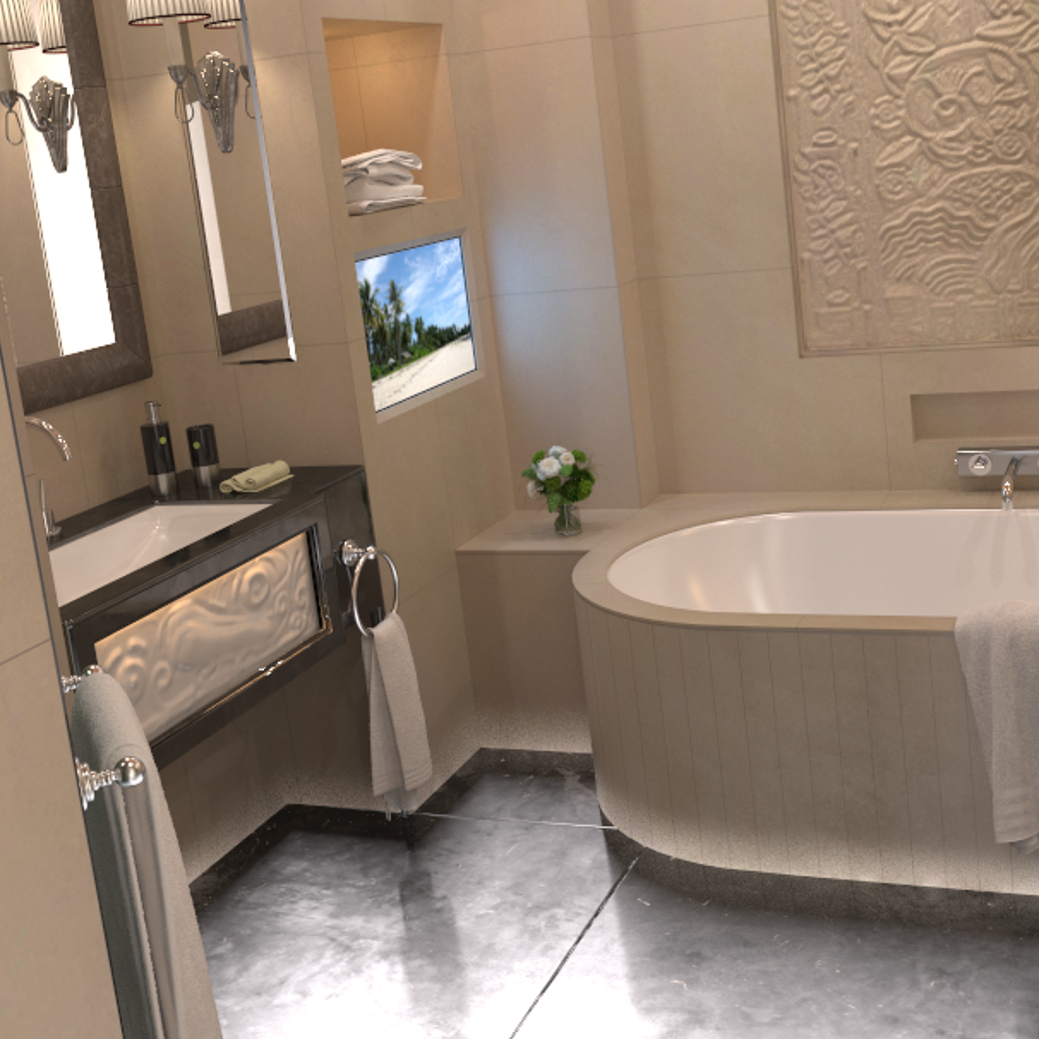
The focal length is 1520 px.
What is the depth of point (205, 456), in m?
3.395
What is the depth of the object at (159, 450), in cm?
338.3
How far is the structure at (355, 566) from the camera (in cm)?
337.4
